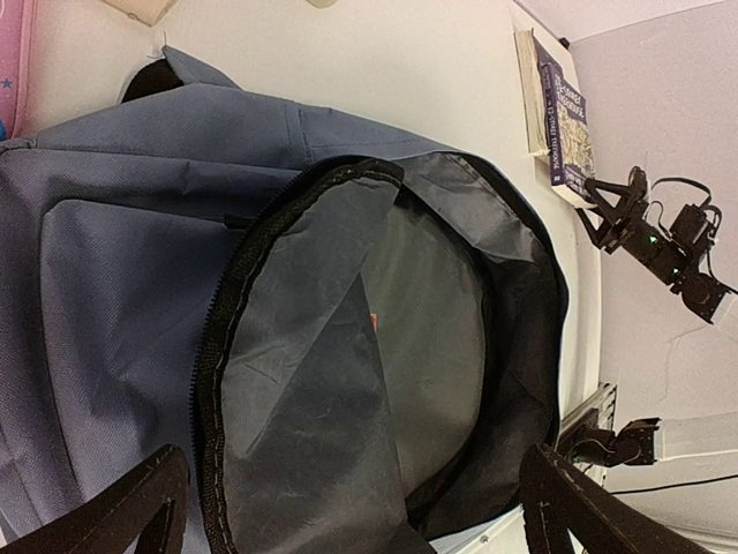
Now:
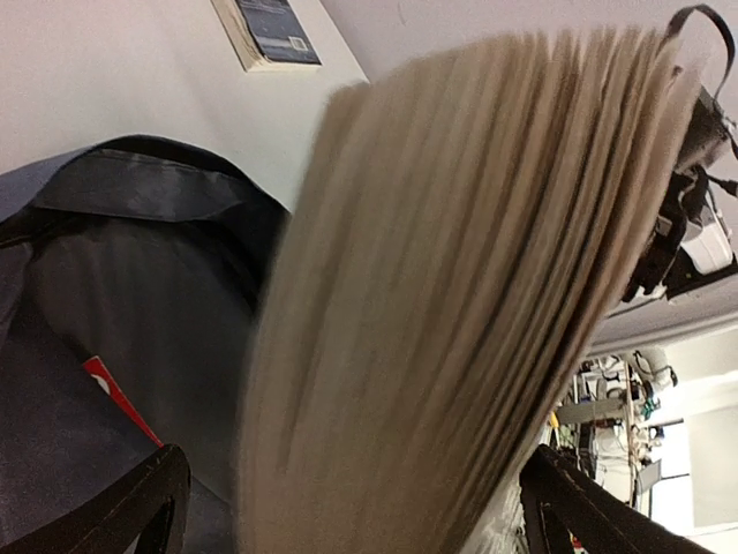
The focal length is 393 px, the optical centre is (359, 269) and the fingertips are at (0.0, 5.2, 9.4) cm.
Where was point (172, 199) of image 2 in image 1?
[485, 228]
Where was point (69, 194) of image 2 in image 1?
[416, 174]
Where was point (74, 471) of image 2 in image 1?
[338, 398]
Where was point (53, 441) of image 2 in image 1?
[341, 363]
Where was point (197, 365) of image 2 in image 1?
[430, 366]
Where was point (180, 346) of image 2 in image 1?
[426, 345]
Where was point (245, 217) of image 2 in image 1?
[521, 273]
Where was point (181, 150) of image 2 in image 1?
[515, 197]
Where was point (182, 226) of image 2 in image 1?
[469, 252]
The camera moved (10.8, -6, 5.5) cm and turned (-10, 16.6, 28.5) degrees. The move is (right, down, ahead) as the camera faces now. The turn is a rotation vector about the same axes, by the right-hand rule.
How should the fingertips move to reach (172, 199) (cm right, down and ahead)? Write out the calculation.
In image 1: (485, 228)
Lens distortion: too large to triangulate
Depth ≈ 25.6 cm
Right of the camera ≈ -13.3 cm
Down from the camera ≈ -5.0 cm
Offset = (right, down, depth) - fingertips = (-13.3, -5.0, 25.6) - (0.0, 5.2, 9.4) = (-13.3, -10.2, 16.2) cm
Between the fingers? no
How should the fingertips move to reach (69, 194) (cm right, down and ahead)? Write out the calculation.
In image 1: (416, 174)
Lens distortion: too large to triangulate
Depth ≈ 20.9 cm
Right of the camera ≈ -19.2 cm
Down from the camera ≈ -5.0 cm
Offset = (right, down, depth) - fingertips = (-19.2, -5.0, 20.9) - (0.0, 5.2, 9.4) = (-19.2, -10.2, 11.5) cm
Between the fingers? no
